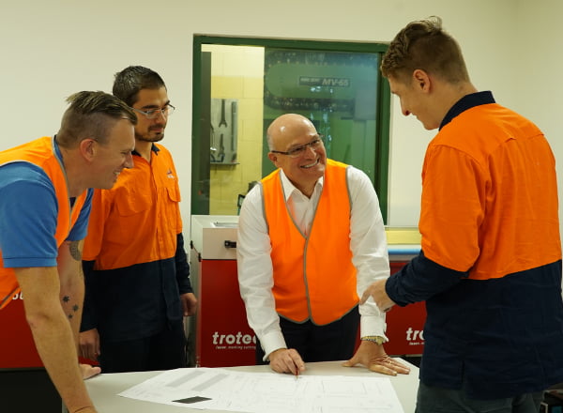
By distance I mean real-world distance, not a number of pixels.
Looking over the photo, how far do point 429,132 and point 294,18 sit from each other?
3.88ft

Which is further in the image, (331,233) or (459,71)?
(331,233)

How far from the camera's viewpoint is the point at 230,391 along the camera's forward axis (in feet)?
5.15

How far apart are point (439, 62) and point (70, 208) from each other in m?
1.02

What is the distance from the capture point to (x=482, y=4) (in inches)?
157

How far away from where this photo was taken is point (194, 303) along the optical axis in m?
2.42

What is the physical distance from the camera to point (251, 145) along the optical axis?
401cm

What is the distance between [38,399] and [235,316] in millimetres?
1105

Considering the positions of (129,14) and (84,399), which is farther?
(129,14)

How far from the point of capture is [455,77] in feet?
4.13

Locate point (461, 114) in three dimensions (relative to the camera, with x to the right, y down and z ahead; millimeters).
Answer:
(370, -190, 1217)

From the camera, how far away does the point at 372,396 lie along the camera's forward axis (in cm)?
155

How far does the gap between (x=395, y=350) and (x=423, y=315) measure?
219 millimetres

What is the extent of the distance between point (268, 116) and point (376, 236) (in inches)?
84.1

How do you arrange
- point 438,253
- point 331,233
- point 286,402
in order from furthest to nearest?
point 331,233 > point 286,402 > point 438,253

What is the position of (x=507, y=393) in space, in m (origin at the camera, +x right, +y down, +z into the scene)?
(0.45, 0.37, 1.17)

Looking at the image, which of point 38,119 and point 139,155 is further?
point 38,119

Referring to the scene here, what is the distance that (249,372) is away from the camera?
1753 millimetres

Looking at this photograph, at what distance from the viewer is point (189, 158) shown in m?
3.73

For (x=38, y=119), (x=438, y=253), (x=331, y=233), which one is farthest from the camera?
(x=38, y=119)

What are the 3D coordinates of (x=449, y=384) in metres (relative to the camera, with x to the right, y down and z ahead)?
(0.34, 0.36, 1.19)

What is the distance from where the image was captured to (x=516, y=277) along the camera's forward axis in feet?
3.79

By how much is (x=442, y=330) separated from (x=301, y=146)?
102 centimetres
